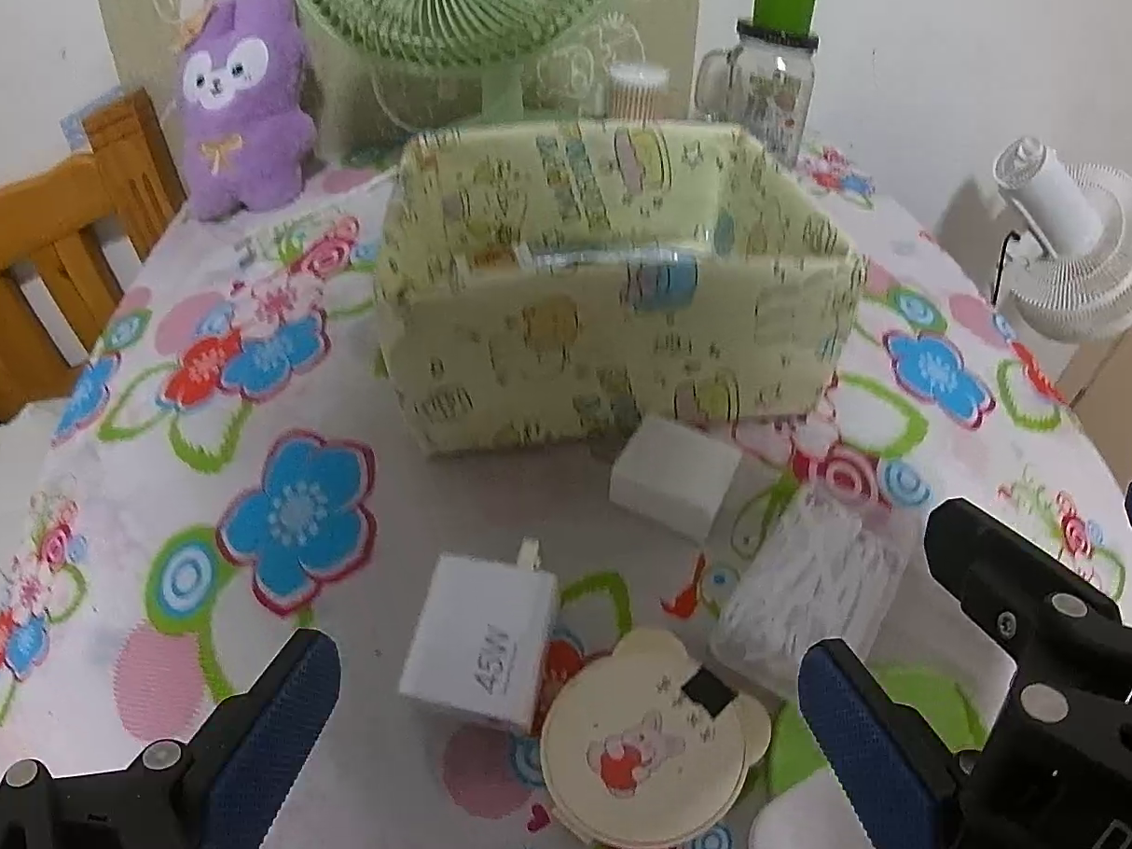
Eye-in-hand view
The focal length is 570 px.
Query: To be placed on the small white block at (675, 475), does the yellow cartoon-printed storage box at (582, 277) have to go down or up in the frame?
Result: down
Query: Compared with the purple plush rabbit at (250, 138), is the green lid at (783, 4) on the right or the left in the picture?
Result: right
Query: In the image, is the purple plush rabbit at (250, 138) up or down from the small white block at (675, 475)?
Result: up
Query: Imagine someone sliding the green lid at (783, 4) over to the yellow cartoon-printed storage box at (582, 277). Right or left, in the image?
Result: left
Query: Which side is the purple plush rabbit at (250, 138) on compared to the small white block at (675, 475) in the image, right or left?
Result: left
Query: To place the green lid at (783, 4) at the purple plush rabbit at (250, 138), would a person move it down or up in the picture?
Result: down
